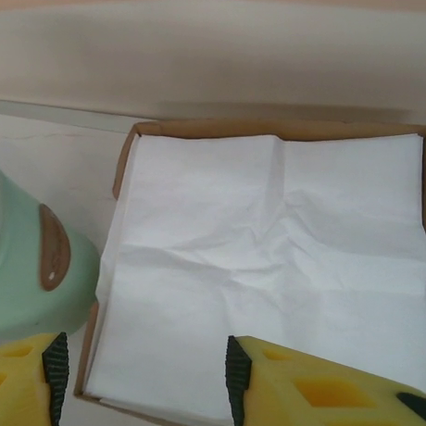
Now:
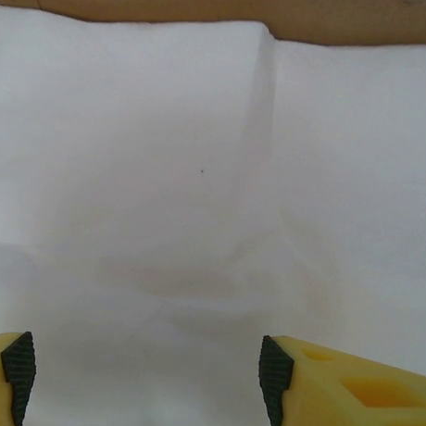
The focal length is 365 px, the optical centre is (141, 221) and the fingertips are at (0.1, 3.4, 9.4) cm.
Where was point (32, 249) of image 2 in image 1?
[168, 249]
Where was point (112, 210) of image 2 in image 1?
[205, 229]
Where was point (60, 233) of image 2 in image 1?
[181, 241]
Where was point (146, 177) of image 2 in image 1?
[220, 213]
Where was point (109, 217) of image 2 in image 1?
[204, 232]
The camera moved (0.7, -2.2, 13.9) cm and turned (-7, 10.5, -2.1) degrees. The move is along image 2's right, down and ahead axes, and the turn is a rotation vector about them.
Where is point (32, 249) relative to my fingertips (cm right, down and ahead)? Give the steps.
Match in image 1: (168, 249)
Lens distortion: small
Corrected for the turn = (168, 249) rotated by (7, -10.5, 2.1) degrees = (101, 204)
Disparity in x = 101 - 32 = 69 px
Pixels from centre = 101 - 141 = -40 px
Depth = (focal length * move right - pixels from centre * move ahead) / disparity = (365 * 0.7 - (-40) * 13.9) / 69 = (255.5 - (-556)) / 69 = 811.5 / 69 = 11.8 cm
Right of the camera = (x - centre x) * depth / focal length = (32 - 141) * 11.8 / 365 = -3.5 cm
Down from the camera = (y - centre y) * depth / focal length = (249 - 221) * 11.8 / 365 = 0.9 cm
From the fingertips = (right, down, depth) - fingertips = (-3.5, 0.9, 11.8) - (0.1, 3.4, 9.4) = (-3.6, -2.5, 2.4) cm
Would the fingertips close on that exact spot? no
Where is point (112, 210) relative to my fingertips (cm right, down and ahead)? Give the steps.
Match in image 1: (205, 229)
Lens distortion: small
Corrected for the turn = (205, 229) rotated by (7, -10.5, 2.1) degrees = (138, 185)
Disparity in x = 138 - 112 = 26 px
Pixels from centre = 138 - 141 = -3 px
Depth = (focal length * move right - pixels from centre * move ahead) / disparity = (365 * 0.7 - (-3) * 13.9) / 26 = (255.5 - (-41.7)) / 26 = 297.2 / 26 = 11.4 cm
Right of the camera = (x - centre x) * depth / focal length = (112 - 141) * 11.4 / 365 = -0.9 cm
Down from the camera = (y - centre y) * depth / focal length = (210 - 221) * 11.4 / 365 = -0.3 cm
From the fingertips = (right, down, depth) - fingertips = (-0.9, -0.3, 11.4) - (0.1, 3.4, 9.4) = (-1.0, -3.7, 2.0) cm
Would the fingertips close on that exact spot? no
